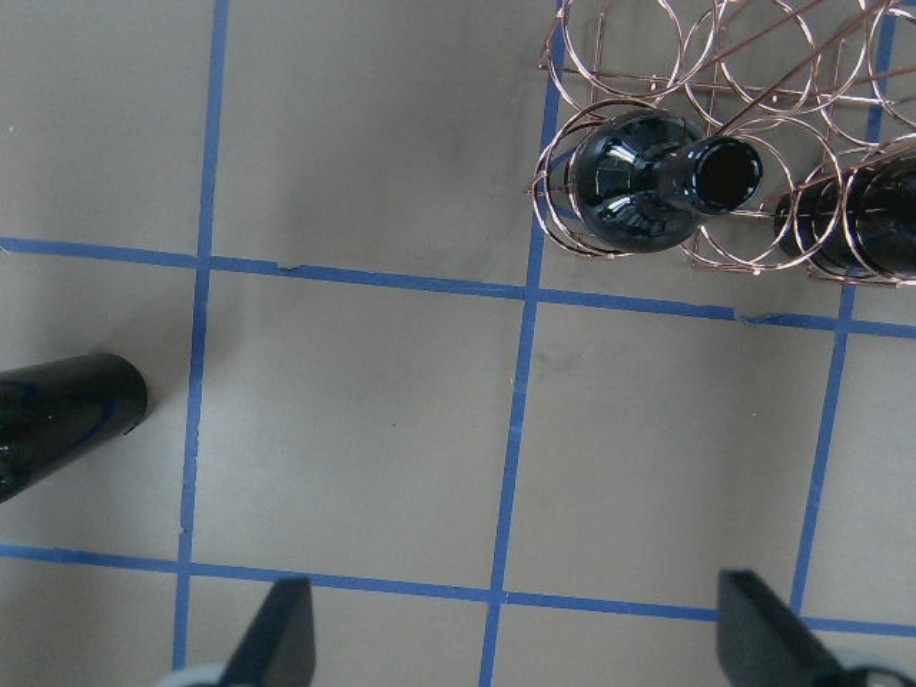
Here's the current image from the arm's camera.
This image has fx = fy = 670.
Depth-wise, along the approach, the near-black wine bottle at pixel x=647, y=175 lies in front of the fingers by 0.143 m.
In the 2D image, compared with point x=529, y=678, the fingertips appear higher.
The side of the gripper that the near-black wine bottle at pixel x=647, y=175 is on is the right.
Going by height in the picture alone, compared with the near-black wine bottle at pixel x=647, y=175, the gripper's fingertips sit lower.
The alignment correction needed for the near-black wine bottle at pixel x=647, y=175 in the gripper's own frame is 0.069 m to the right and 0.116 m up.
